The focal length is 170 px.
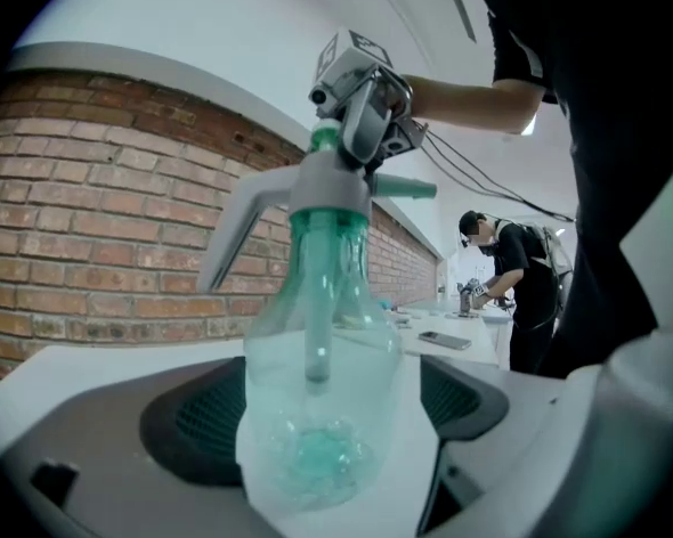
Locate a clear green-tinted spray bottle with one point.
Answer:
[317, 371]

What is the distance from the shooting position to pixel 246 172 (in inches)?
18.85

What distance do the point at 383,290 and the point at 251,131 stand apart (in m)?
1.10

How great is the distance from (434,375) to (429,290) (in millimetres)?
2559

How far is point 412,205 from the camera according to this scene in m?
1.30

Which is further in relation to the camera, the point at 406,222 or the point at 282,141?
the point at 406,222

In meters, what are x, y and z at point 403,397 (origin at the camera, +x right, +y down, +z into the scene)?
(0.105, 0.202, 0.222)

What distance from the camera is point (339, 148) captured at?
109mm

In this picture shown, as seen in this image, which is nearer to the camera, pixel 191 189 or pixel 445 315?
pixel 191 189

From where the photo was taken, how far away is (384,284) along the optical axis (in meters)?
1.17

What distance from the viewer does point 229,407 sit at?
5.9cm

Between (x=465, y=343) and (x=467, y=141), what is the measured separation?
3.14 meters

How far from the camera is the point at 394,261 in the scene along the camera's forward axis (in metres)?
1.30

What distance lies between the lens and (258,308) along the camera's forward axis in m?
0.50

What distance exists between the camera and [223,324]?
415 millimetres

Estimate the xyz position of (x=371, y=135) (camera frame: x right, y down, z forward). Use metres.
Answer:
(0.026, -0.103, 0.113)

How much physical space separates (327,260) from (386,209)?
113.3 centimetres

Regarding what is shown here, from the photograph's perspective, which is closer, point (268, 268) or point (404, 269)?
point (268, 268)
